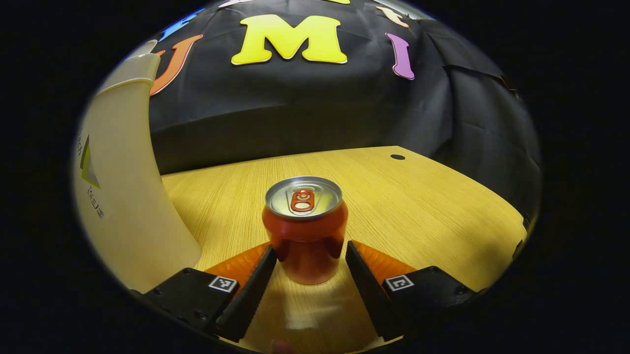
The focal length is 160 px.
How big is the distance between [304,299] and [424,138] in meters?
0.803

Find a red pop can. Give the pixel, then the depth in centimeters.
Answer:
(305,231), 9.0 centimeters

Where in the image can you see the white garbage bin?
[118, 196]

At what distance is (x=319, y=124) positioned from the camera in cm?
46.0

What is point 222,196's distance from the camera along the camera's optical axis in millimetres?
292

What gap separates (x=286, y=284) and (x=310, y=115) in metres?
0.461

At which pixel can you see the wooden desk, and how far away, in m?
(418, 196), 0.258 m

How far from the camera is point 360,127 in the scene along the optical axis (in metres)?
0.505

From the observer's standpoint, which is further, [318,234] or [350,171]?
[350,171]

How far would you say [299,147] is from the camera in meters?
0.492

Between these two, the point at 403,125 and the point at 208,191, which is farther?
the point at 403,125

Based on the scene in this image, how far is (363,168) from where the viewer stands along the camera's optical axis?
384mm

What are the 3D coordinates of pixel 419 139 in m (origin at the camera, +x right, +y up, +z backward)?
(0.496, 0.225, -0.592)

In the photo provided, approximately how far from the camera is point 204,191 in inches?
12.27

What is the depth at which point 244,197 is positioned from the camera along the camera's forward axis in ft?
0.946

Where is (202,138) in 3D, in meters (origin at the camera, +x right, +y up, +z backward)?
(-0.327, 0.143, -0.363)

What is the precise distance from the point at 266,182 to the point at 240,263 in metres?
0.258

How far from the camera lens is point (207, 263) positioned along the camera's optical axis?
0.141 m

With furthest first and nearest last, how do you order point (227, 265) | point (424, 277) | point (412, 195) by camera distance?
point (412, 195) > point (227, 265) > point (424, 277)

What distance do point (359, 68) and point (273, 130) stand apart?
1.223ft
